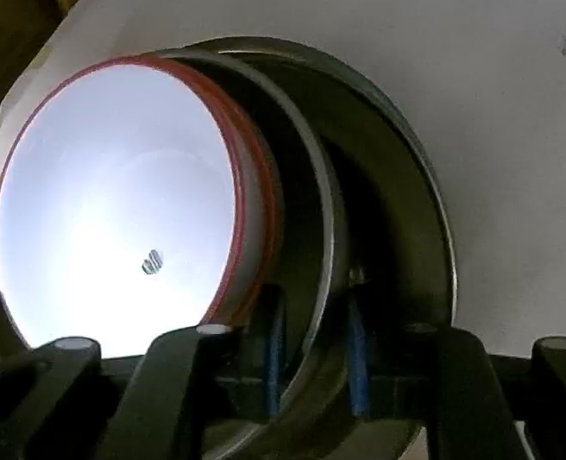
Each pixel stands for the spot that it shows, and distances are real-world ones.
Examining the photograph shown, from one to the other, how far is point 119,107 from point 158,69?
1.7 cm

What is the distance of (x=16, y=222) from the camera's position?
0.169 meters

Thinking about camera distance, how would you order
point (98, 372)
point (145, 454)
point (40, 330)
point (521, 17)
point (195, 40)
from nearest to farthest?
point (145, 454) < point (98, 372) < point (40, 330) < point (521, 17) < point (195, 40)

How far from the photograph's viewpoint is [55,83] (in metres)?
0.244

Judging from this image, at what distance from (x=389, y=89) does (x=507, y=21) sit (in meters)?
0.046

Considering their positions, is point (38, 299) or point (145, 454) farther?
point (38, 299)

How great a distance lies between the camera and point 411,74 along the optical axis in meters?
0.208

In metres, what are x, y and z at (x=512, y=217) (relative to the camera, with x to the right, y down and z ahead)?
(0.068, -0.003, 0.183)

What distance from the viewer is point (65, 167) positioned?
167 millimetres

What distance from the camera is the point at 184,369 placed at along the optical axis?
0.086 m

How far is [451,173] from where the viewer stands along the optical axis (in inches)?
7.68

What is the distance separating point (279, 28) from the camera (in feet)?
0.771

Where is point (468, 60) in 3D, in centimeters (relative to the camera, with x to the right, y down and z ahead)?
(6.0, -5.4, 19.8)

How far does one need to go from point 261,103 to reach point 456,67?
3.22 inches

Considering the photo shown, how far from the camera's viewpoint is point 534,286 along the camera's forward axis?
0.176m

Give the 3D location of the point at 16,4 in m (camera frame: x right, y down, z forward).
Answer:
(-0.125, -0.101, 0.268)

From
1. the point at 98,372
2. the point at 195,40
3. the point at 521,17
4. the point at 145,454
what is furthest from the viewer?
the point at 195,40

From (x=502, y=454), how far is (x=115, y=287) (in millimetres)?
117

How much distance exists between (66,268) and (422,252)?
0.302 feet

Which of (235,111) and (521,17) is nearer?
(235,111)

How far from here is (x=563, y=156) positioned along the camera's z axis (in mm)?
178

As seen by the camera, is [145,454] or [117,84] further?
[117,84]

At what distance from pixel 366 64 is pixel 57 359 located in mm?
162
